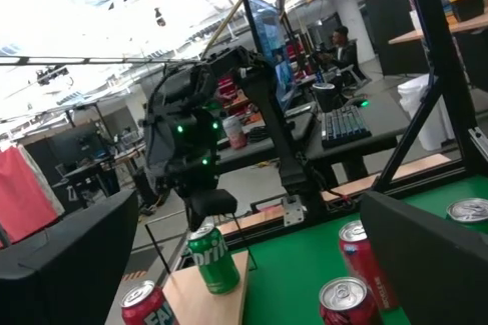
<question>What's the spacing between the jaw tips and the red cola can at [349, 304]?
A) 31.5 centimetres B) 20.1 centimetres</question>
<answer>A</answer>
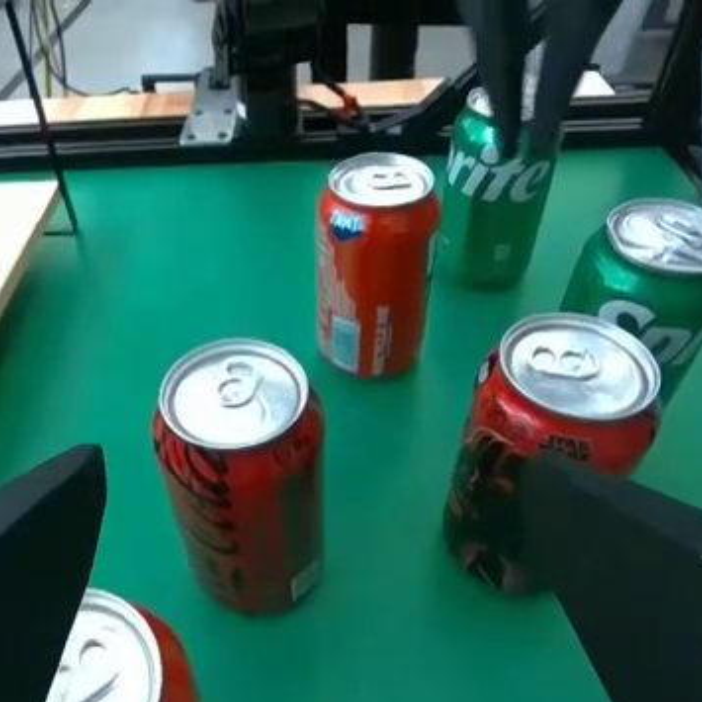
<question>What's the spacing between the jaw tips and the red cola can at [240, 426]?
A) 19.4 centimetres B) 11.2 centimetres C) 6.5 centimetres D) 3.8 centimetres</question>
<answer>B</answer>
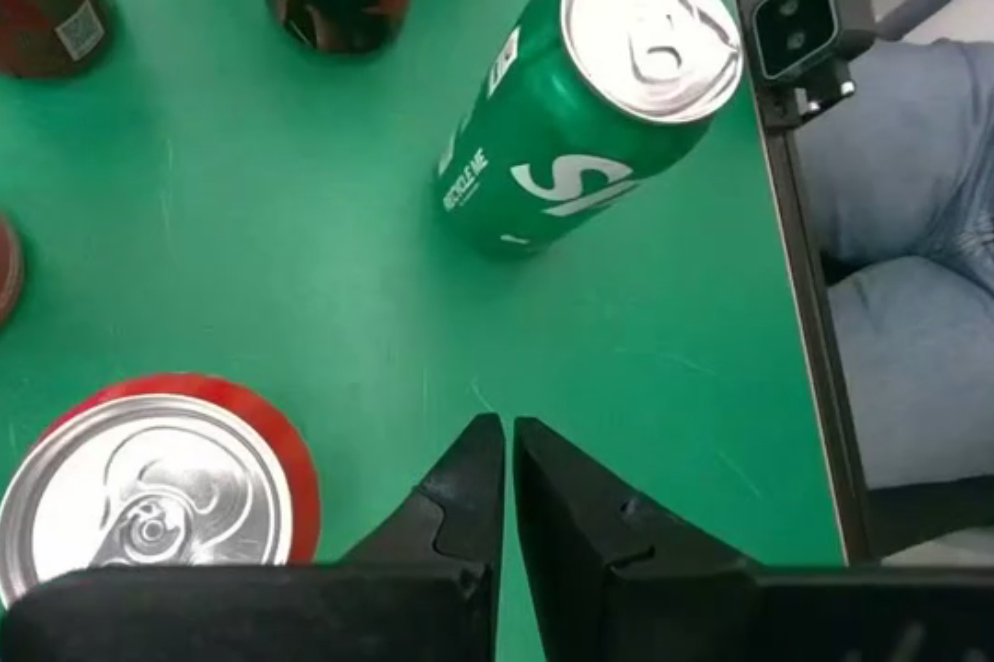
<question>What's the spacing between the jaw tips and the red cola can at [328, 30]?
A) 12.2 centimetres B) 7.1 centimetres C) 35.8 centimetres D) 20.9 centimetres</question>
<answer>D</answer>
